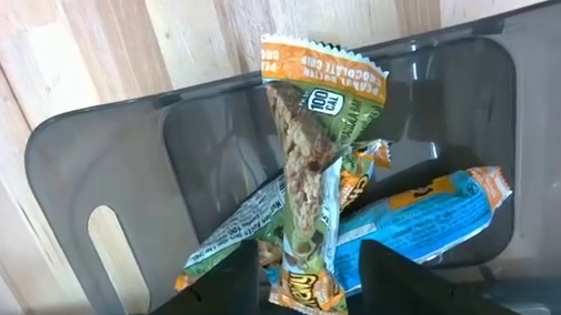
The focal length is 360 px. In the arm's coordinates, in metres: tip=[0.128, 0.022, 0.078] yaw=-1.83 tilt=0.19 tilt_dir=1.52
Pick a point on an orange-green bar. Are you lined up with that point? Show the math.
Orange-green bar: at (311, 166)
Spot straight below the gripper: (324, 215)
Offset right in the picture: about -0.005 m
Offset up in the picture: about 0.020 m
Picture right, in the arm's axes = (cos(yaw), sin(yaw)) = (cos(-1.83), sin(-1.83)) = (-0.256, -0.967)
Picture up, in the arm's axes = (-sin(yaw), cos(yaw)) = (0.967, -0.256)
Move = offset right * picture right + offset up * picture up = -0.005 * (-0.256, -0.967) + 0.020 * (0.967, -0.256) = (0.021, 0.000) m
Target = tip + move = (0.128, 0.022) + (0.021, 0.000) = (0.149, 0.022) m
Distance to move = sqrt(0.021^2 + 0.000^2) = 0.021 m
Lined up (within 0.02 m)? 0.021 >= 0.02, so no
